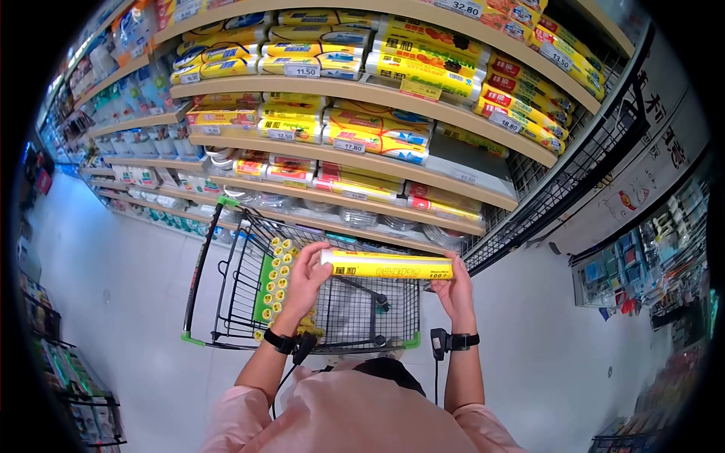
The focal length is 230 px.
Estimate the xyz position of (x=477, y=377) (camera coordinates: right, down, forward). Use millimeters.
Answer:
(214, 285, 377)

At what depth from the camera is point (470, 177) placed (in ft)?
2.100

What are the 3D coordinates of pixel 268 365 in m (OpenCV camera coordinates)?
(-0.189, 0.233, 0.348)

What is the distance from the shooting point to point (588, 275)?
1.511m

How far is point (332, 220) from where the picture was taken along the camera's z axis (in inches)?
42.26

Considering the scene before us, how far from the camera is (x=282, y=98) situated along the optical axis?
0.558 m

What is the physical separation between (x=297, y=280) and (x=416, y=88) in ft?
1.566

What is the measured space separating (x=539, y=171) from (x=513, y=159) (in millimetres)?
153

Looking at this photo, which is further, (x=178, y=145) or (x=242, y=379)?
(x=178, y=145)

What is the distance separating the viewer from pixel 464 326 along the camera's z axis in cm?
43.3

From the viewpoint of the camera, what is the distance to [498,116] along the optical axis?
1.489 feet

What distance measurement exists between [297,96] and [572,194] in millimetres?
938

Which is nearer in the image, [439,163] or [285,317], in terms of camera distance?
[285,317]

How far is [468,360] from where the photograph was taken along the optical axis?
39.4 centimetres

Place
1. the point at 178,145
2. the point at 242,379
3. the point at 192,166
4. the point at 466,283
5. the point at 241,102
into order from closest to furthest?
the point at 242,379
the point at 466,283
the point at 241,102
the point at 178,145
the point at 192,166

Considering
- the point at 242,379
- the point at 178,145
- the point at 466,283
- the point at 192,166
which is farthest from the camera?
the point at 192,166

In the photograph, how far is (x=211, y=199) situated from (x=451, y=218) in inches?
48.94

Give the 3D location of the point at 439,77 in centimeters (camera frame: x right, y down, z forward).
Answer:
(14.4, -34.2, 39.9)

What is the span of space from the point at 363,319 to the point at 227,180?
3.024ft

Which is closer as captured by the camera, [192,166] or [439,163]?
[439,163]

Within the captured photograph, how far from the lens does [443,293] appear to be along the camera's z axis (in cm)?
50.8

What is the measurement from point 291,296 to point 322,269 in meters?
0.079

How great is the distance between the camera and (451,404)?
14.30 inches
